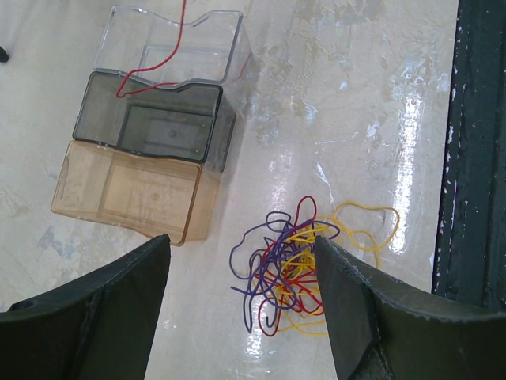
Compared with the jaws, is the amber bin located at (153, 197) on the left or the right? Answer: Left, as far as I can tell.
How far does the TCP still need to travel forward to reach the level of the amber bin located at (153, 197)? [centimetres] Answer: Looks like 16.3 cm.
